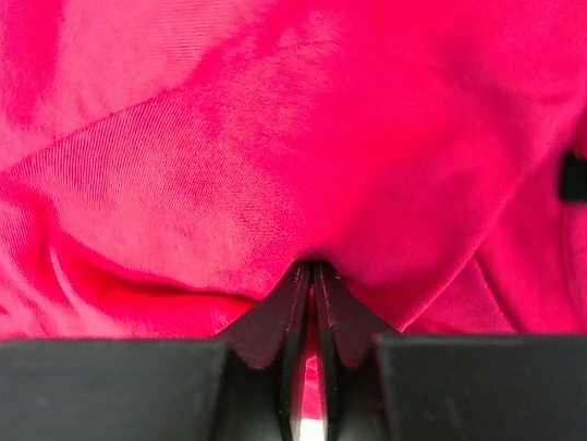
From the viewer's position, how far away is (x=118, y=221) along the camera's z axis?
0.136 m

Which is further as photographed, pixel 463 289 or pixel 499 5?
pixel 463 289

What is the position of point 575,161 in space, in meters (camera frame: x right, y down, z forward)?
(0.085, -0.018, 0.124)

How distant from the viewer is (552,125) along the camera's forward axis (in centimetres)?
11.9

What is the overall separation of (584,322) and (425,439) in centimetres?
14.2

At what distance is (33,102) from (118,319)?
0.072 meters

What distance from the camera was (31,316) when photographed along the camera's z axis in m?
0.158

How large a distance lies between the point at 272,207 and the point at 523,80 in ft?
0.257

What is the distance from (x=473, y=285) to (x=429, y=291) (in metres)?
0.017

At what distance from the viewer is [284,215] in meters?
0.124

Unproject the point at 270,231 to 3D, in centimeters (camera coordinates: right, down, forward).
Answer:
(-0.7, 0.3, 12.6)

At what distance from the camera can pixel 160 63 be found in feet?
0.394

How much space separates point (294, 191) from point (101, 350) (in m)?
0.092

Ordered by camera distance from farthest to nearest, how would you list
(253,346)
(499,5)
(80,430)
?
(499,5) > (253,346) > (80,430)

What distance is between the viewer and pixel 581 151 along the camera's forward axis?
0.123 meters

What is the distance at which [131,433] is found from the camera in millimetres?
31

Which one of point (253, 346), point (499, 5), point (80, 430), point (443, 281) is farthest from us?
point (443, 281)

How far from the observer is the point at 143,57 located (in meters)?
0.120

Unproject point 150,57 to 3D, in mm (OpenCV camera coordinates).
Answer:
(-40, -46, 119)

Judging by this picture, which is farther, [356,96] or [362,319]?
[356,96]

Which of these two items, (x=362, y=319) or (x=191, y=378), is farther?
(x=362, y=319)

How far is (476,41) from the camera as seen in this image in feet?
0.366
